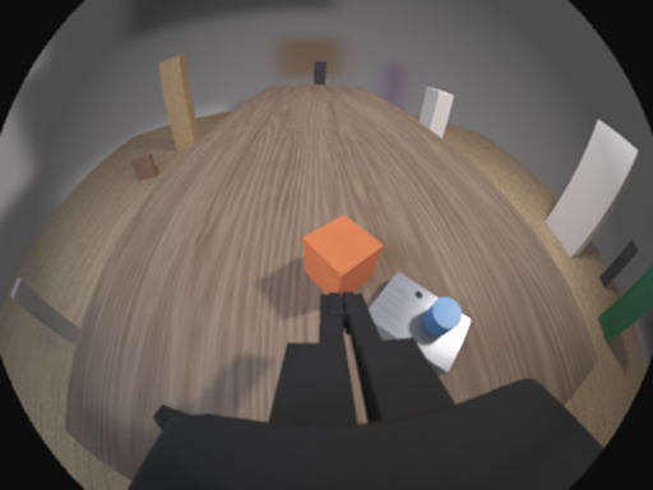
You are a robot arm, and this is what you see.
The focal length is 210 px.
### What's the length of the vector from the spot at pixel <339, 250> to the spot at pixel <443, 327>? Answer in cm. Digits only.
10

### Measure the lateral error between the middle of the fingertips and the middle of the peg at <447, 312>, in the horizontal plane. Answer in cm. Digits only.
9

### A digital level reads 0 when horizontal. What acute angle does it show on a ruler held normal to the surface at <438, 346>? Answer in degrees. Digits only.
90

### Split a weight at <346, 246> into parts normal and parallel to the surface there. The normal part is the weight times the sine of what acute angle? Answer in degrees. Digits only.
90

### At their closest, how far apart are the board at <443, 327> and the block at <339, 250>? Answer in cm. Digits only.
2

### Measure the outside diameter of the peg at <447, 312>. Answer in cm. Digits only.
3

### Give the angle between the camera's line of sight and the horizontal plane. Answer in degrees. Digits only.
48

